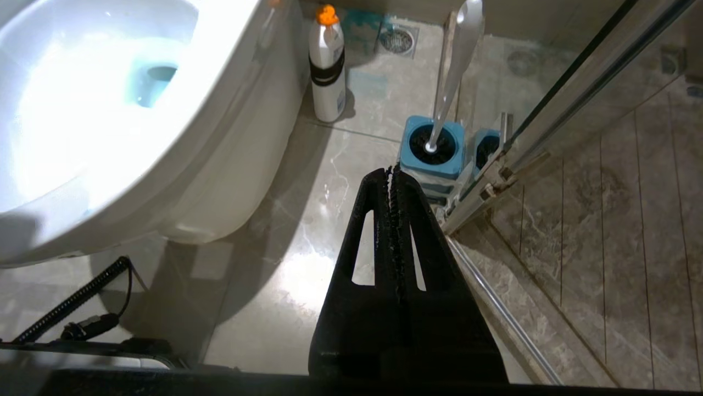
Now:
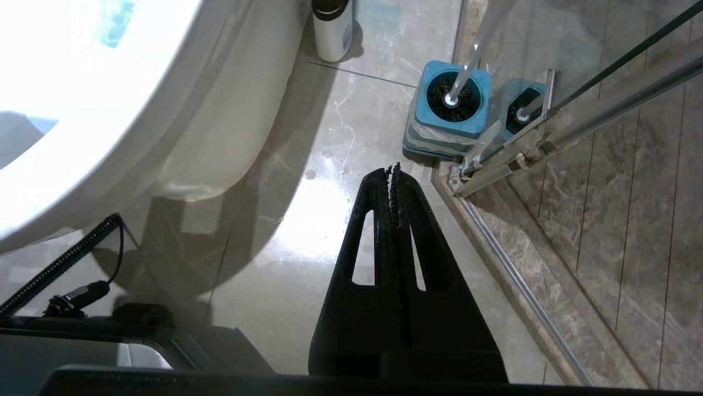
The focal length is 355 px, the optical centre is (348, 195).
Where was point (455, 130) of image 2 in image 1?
[435, 172]
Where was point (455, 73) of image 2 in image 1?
[432, 125]
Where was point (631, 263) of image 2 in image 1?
[612, 296]
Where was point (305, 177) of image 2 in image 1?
[303, 221]
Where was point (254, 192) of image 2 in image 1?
[256, 235]
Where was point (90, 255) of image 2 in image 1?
[97, 297]
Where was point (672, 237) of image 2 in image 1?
[646, 271]
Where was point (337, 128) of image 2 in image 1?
[332, 178]
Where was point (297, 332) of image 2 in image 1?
[294, 371]
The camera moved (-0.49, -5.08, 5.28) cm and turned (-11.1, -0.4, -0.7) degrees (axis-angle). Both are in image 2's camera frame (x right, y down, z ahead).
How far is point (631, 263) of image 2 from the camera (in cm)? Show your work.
Match in image 1: (612, 296)
Lens distortion: too large to triangulate
Depth by eye ≈ 57.7 cm
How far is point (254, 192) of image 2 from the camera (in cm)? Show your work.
Match in image 1: (256, 235)
Lens distortion: small
With the camera's turn undone = (256, 235) rotated by (11.1, 0.4, 0.7) degrees = (259, 165)
Parallax in y = 165 - 192 = -27 px
Pixels from centre = 165 - 195 = -30 px
Depth = (focal length * move down - pixels from centre * move ahead) / parallax = (355 * (-5.08) - (-30) * 5.28) / (-27) = (-1803.4 - (-158.4)) / (-27) = -1645 / (-27) = 60.9 cm
